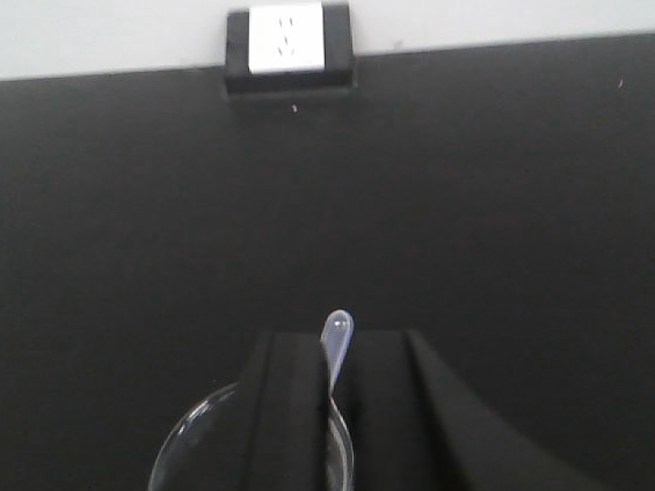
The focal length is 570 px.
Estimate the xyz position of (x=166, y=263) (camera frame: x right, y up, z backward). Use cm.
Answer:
(-12.6, -1.4, -45.0)

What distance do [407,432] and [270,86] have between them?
0.592 meters

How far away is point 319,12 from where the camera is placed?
0.647m

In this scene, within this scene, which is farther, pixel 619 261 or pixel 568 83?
pixel 568 83

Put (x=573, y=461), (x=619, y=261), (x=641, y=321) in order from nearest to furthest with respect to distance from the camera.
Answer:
(x=573, y=461) < (x=641, y=321) < (x=619, y=261)

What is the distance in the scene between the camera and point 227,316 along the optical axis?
1.320 feet

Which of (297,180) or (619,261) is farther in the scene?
(297,180)

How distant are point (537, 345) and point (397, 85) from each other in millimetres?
366

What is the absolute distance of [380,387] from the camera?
0.096 m

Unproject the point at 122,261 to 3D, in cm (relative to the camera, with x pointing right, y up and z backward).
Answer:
(-16.2, -1.2, -45.7)

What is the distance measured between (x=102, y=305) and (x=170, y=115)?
27.6cm

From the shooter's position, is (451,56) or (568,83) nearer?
(568,83)

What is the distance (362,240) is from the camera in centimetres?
44.6

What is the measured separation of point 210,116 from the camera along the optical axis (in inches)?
24.23

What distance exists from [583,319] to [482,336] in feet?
0.219

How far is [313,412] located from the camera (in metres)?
0.088

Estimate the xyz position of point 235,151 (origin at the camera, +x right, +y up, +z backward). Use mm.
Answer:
(-90, 93, -561)

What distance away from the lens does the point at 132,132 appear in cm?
60.7

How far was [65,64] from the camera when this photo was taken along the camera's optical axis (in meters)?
0.719

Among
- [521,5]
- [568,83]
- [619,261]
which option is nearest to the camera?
[619,261]

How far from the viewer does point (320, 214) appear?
475mm

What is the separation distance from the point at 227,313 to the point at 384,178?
0.619 ft

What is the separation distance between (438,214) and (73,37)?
0.517 meters
